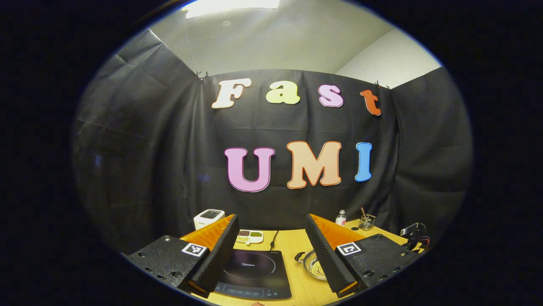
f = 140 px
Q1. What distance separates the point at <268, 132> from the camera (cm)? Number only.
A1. 75.4

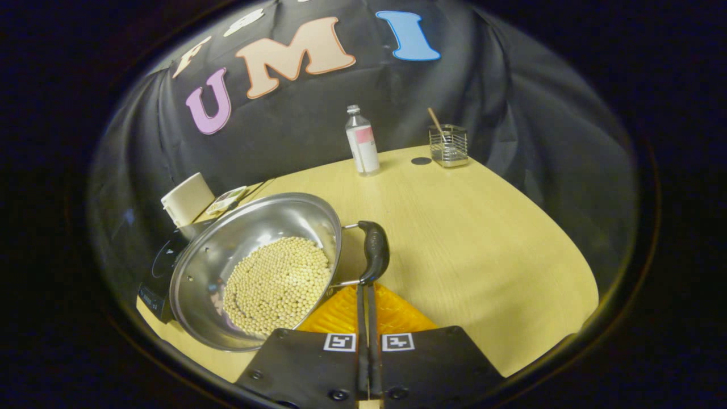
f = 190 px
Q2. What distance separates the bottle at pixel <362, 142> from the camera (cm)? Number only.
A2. 38.7

